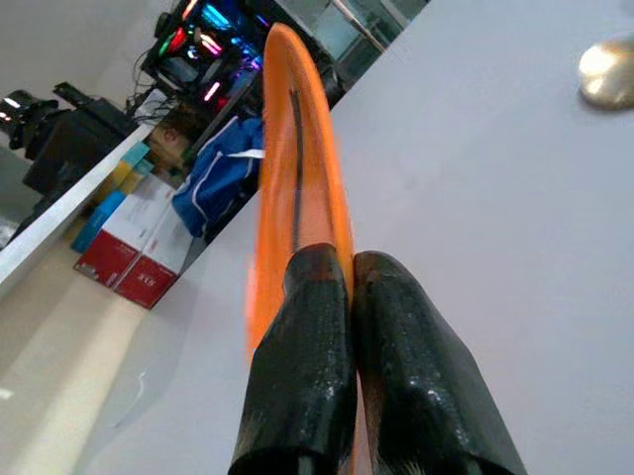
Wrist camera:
1. Work out how far the point at (217, 94) is from the camera's viewpoint. Report lengths in inches. Reply in plain English.
From the viewpoint of this photo, the point at (217, 94) is 44.1 in away.
2. Identify the one closer to the camera: the point at (163, 91) or the point at (331, 318). Reply in plain English.
In the comparison between the point at (163, 91) and the point at (331, 318), the closer to the camera is the point at (331, 318).
3. Is the gap between the camera and the point at (72, 122) smaller than 20 in? (yes/no)
no
